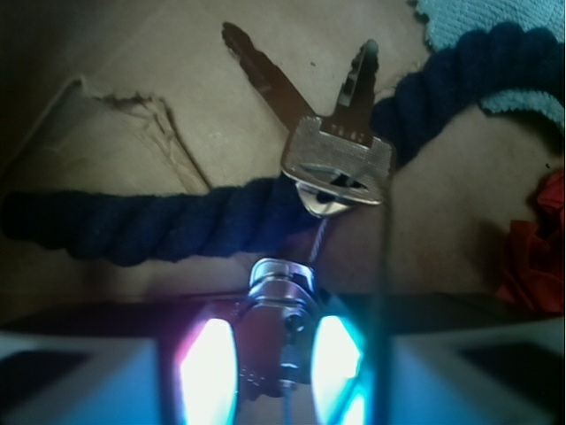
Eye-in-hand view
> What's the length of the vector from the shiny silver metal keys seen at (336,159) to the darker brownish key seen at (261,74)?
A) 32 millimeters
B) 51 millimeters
A)
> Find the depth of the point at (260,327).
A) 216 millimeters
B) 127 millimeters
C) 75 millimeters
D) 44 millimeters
C)
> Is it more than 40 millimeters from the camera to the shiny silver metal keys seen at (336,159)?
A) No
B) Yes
B)
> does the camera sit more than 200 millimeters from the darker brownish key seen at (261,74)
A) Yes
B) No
B)
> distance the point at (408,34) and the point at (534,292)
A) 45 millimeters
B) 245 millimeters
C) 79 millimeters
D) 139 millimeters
C)
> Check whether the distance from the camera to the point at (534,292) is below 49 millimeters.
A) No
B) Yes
A)
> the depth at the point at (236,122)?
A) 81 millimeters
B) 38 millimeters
A)
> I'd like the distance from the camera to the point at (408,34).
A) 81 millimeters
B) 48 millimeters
A)
